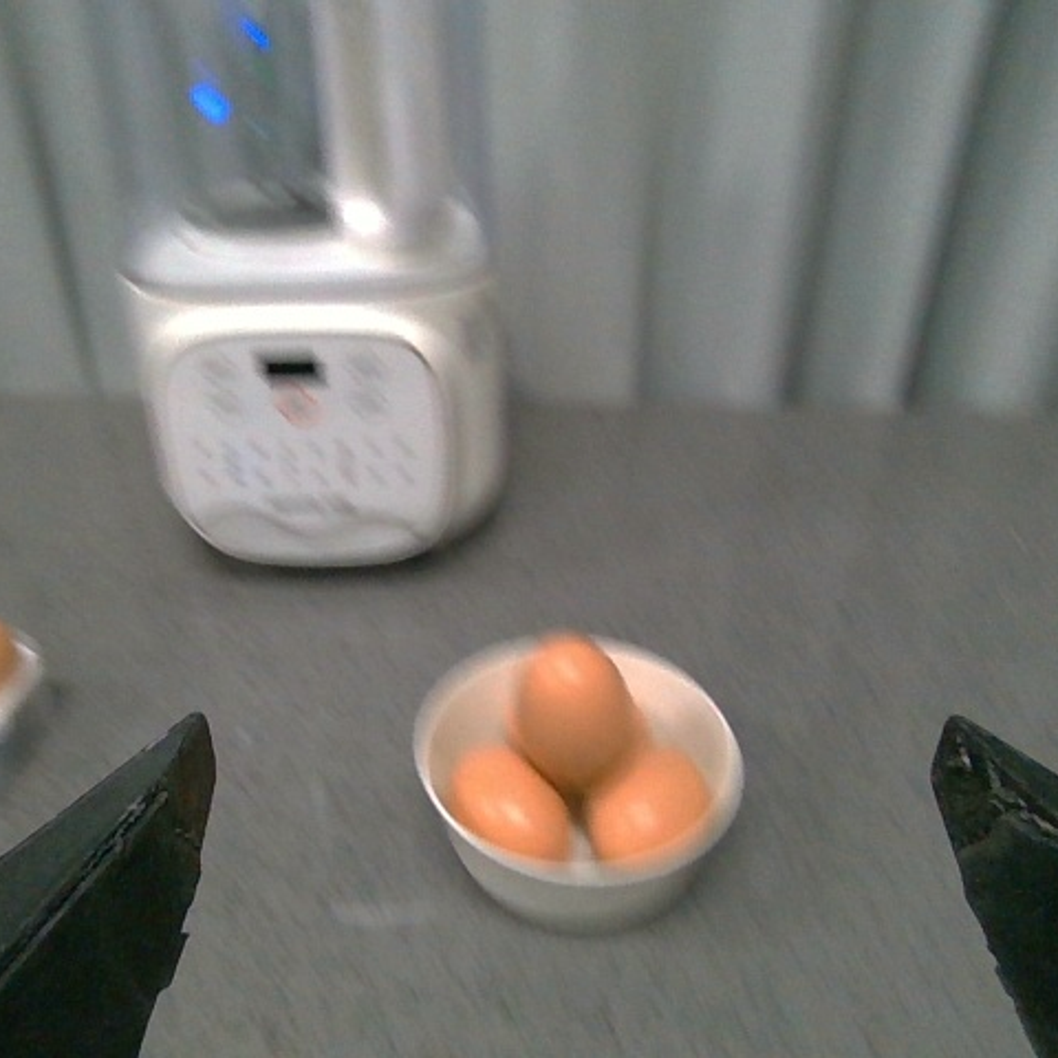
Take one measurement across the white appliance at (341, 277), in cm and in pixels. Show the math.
Actual size ≈ 18.4 cm
Opposite edges: (132, 315), (485, 252)
Size in pixels = √((485 - 132)² + (315 - 252)²) = 359 px
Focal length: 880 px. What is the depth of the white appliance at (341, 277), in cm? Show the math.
Depth = focal length × actual size / size in pixels = 880 × 18.4 / 359 = 45.1 cm
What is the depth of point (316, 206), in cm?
47.5
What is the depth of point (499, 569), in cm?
51.3
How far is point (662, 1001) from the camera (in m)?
0.292
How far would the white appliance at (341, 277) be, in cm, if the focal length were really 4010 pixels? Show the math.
Depth = focal length × actual size / size in pixels = 4010 × 18.4 / 359 = 205.5 cm
